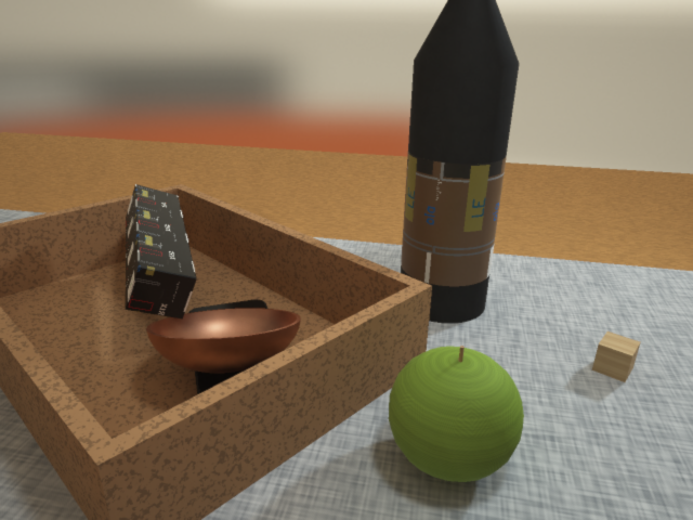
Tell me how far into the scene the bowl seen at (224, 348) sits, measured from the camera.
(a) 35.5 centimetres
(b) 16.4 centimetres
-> (a) 35.5 centimetres
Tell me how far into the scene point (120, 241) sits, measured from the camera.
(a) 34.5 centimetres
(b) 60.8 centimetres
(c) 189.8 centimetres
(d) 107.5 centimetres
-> (b) 60.8 centimetres
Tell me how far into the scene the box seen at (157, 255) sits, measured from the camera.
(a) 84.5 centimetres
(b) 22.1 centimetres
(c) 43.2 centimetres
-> (c) 43.2 centimetres
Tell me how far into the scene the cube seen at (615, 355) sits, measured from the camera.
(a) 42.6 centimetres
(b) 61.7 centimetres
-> (a) 42.6 centimetres
